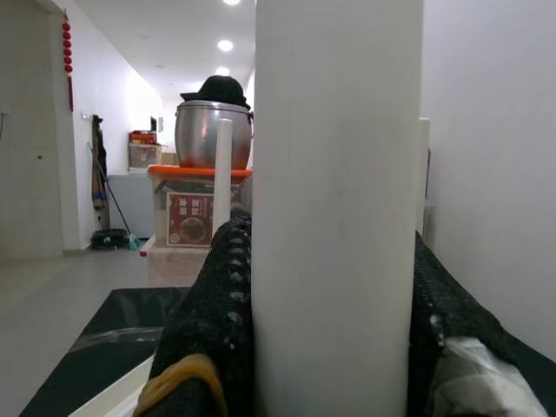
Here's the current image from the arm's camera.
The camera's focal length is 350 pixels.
1. What is the depth value of the spot at pixel (554,275) in inches? Use a full sentence.
The estimated depth of the spot at pixel (554,275) from the camera is 25.5 inches.
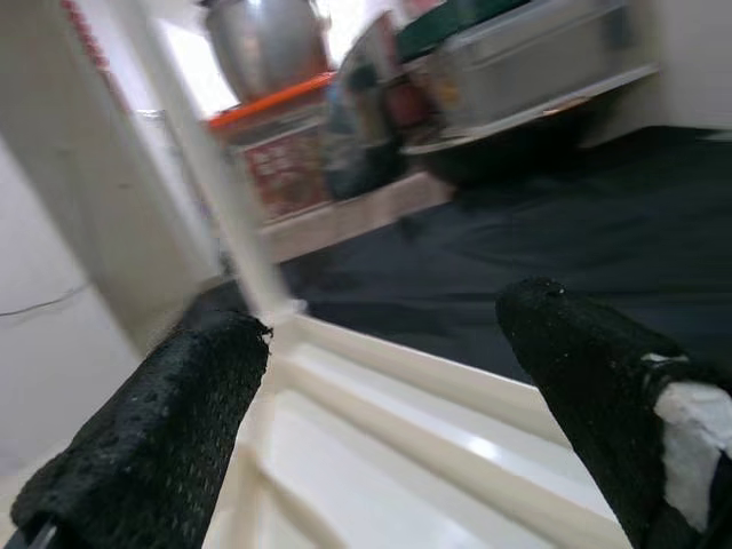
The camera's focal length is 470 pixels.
2. What is the depth value of the spot at pixel (658,515) in inches? Use a full sentence.
The estimated depth of the spot at pixel (658,515) from the camera is 2.5 inches.
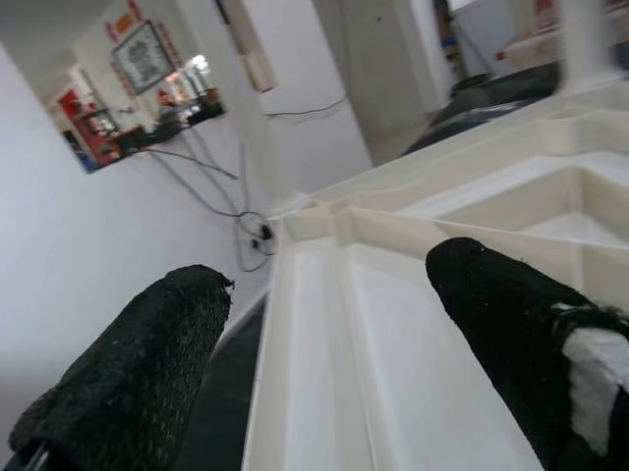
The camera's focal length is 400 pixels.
3. What is the depth value of the spot at pixel (182,332) in inches? Use a full sentence.
The estimated depth of the spot at pixel (182,332) from the camera is 3.0 inches.
